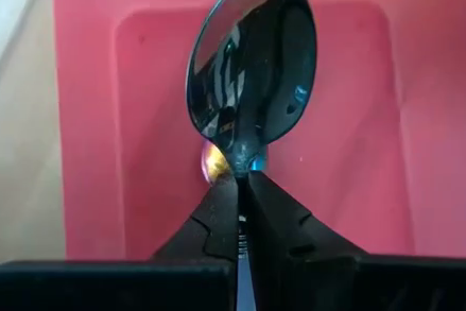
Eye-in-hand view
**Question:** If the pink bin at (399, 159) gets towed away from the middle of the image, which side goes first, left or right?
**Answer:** right

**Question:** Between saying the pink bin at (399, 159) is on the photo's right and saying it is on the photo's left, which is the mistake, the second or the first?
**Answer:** the second

